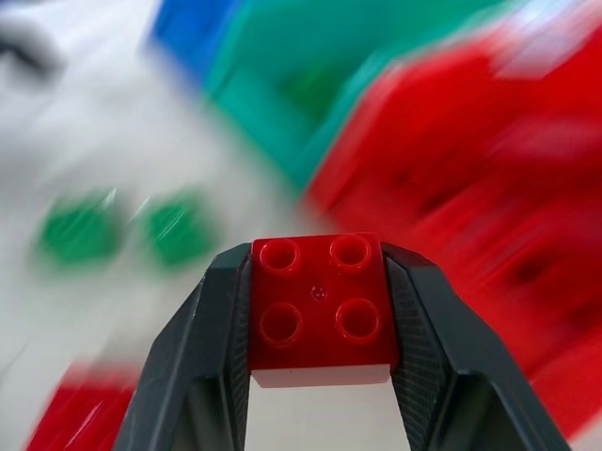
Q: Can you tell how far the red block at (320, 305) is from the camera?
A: about 82 mm
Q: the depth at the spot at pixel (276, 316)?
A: about 82 mm
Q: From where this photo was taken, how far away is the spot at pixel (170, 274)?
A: about 184 mm
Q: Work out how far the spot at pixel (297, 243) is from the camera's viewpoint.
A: about 91 mm
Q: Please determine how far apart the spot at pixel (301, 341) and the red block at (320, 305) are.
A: about 9 mm
